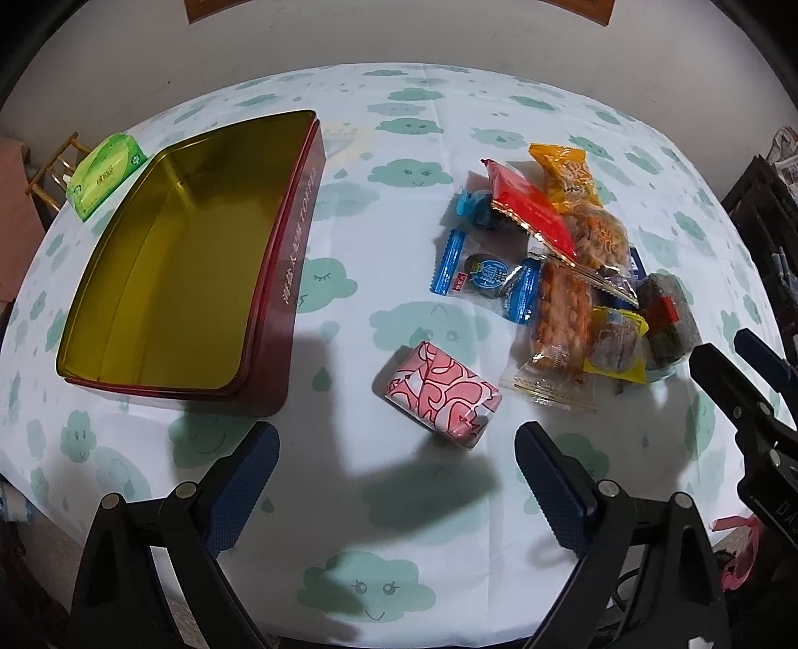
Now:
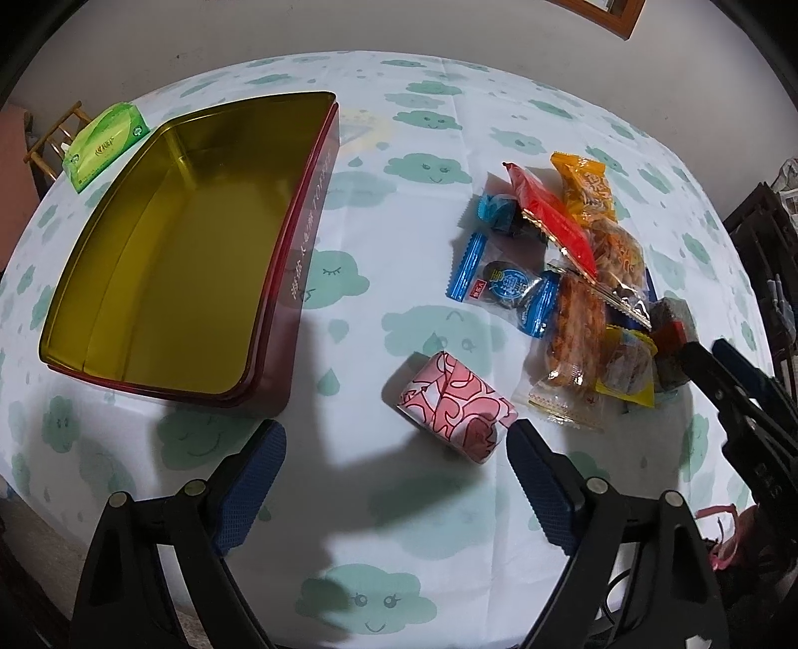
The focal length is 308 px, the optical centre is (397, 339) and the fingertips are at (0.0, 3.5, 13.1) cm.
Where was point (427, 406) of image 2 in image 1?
[411, 393]
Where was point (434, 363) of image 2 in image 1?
[416, 352]
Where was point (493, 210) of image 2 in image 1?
[471, 206]
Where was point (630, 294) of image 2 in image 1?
[613, 273]
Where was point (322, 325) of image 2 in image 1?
[315, 327]
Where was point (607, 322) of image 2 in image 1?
[594, 304]
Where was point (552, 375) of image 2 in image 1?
[536, 357]
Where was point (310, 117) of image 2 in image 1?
[293, 135]
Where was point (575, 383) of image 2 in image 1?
[561, 364]
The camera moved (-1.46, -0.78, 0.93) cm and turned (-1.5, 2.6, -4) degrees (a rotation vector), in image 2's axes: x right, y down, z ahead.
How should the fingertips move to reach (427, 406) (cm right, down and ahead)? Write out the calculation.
Match in image 1: (411, 393)
Lens distortion: small
Without the rotation = (411, 393) rotated by (1.5, -2.6, 4) degrees = (393, 385)
Parallax in x = 393 - 427 = -34 px
Pixels from centre = 393 - 397 = -4 px
Depth = (focal length * move right - pixels from centre * move ahead) / parallax = (308 * (-1.46) - (-4) * 0.93) / (-34) = (-449.68 - (-3.72)) / (-34) = -445.96 / (-34) = 13.1 cm
Right of the camera = (x - centre x) * depth / focal length = (427 - 397) * 13.1 / 308 = 1.3 cm
Down from the camera = (y - centre y) * depth / focal length = (406 - 339) * 13.1 / 308 = 2.8 cm
From the fingertips = (right, down, depth) - fingertips = (1.3, 2.8, 13.1) - (0.0, 3.5, 13.1) = (1.3, -0.7, 0.0) cm
Between the fingers? yes
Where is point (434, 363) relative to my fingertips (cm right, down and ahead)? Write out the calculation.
Match in image 1: (416, 352)
Lens distortion: small
Without the rotation = (416, 352) rotated by (1.5, -2.6, 4) degrees = (401, 345)
Parallax in x = 401 - 434 = -33 px
Pixels from centre = 401 - 397 = 4 px
Depth = (focal length * move right - pixels from centre * move ahead) / parallax = (308 * (-1.46) - 4 * 0.93) / (-33) = (-449.68 - 3.72) / (-33) = -453.4 / (-33) = 13.7 cm
Right of the camera = (x - centre x) * depth / focal length = (434 - 397) * 13.7 / 308 = 1.6 cm
Down from the camera = (y - centre y) * depth / focal length = (363 - 339) * 13.7 / 308 = 1.1 cm
From the fingertips = (right, down, depth) - fingertips = (1.6, 1.1, 13.7) - (0.0, 3.5, 13.1) = (1.6, -2.4, 0.6) cm
Between the fingers? no
